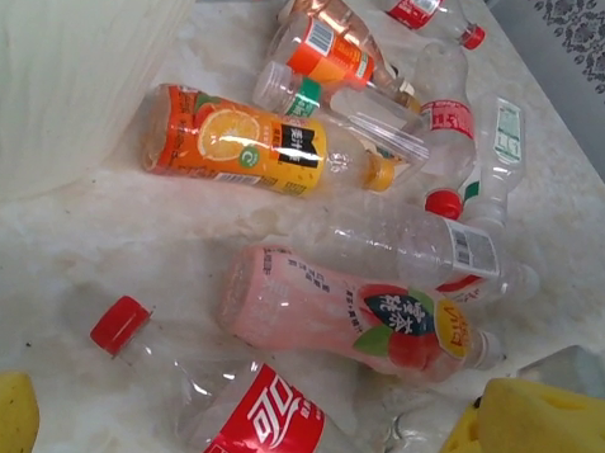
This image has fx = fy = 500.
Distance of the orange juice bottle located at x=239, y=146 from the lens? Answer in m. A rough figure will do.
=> Depth: 0.34 m.
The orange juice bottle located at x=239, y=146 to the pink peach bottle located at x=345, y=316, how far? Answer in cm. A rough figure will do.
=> Straight line: 13 cm.
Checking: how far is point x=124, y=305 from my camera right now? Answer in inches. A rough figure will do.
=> About 10 in from the camera.
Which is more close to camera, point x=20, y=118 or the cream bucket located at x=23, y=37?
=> The cream bucket located at x=23, y=37.
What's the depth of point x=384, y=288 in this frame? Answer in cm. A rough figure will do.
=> It's 34 cm away.
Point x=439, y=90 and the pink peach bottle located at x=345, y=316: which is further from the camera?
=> The more distant is point x=439, y=90.
